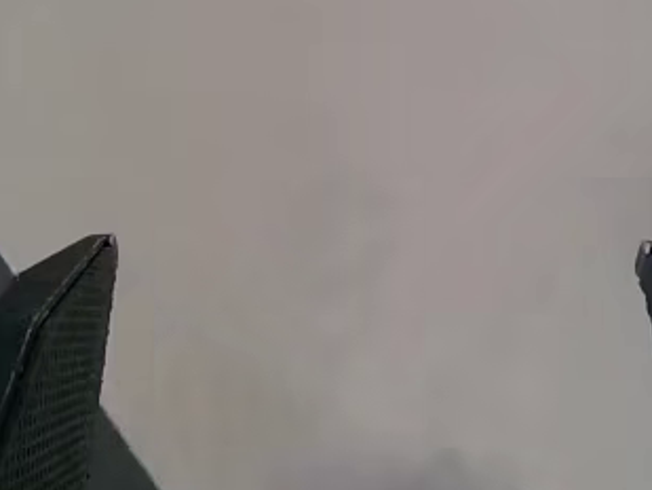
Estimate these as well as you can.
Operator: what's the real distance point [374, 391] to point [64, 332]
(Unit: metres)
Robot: 0.216 m
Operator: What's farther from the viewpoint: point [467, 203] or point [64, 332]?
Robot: point [467, 203]
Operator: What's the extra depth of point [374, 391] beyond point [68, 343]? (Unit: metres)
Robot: 0.206 m
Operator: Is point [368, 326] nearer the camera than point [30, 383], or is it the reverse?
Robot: point [30, 383]
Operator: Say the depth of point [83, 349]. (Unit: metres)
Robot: 0.091 m
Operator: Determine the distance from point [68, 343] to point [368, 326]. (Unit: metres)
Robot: 0.221 m
